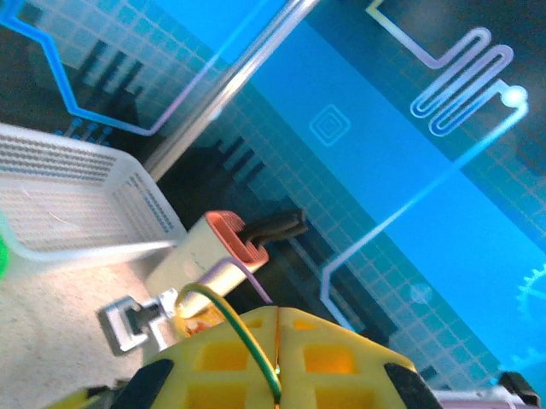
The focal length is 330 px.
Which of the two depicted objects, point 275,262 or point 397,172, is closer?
point 397,172

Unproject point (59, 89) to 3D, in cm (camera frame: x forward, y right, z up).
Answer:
(57.8, -37.6, 20.2)

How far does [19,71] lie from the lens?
514 millimetres

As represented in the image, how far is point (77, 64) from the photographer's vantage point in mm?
565

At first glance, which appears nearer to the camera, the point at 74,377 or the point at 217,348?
the point at 217,348

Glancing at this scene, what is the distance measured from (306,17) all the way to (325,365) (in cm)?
84.2

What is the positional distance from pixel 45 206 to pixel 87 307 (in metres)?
0.211

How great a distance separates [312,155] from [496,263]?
0.426m

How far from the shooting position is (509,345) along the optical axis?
0.618 m

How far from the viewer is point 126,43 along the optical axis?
1.943 ft

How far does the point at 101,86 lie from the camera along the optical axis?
2.062 ft

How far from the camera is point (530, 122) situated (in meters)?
0.603

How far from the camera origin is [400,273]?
689mm

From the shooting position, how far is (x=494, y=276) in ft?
2.054

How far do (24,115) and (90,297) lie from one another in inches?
13.30

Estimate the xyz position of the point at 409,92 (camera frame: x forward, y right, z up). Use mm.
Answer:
(683, 283, 231)

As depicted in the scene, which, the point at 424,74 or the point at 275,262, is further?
the point at 275,262
